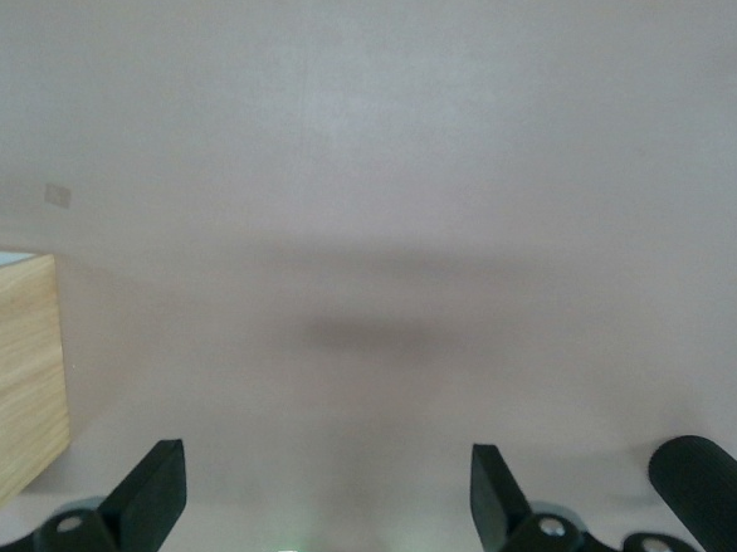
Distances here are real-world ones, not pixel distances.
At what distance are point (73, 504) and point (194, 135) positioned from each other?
52.3 cm

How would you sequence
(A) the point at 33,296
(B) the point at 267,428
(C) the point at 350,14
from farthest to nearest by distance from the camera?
(B) the point at 267,428 > (A) the point at 33,296 > (C) the point at 350,14

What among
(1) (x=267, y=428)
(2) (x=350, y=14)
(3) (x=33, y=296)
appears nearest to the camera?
(2) (x=350, y=14)

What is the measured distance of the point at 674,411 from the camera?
23.59 inches

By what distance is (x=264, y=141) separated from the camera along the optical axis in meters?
0.53

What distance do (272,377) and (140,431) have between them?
0.19m

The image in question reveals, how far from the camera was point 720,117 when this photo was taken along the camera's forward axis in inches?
20.33

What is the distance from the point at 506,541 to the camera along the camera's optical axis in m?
0.12

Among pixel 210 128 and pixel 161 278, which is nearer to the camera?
pixel 210 128

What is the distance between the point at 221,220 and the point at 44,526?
0.47 metres

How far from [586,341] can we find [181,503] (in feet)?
1.70

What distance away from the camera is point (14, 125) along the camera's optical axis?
0.53 m

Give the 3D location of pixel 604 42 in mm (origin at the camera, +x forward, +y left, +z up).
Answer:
(501, -244, 242)

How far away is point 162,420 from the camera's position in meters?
0.62

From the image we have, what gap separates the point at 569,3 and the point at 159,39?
427 mm

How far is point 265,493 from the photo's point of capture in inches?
25.20

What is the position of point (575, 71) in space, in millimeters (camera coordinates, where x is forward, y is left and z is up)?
(508, -217, 215)

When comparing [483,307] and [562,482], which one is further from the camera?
[562,482]

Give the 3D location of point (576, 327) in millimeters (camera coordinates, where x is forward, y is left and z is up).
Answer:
(576, -246, -61)

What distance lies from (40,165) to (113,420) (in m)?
0.32

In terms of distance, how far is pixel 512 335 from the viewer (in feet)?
1.90

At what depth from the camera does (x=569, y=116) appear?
51.9 cm
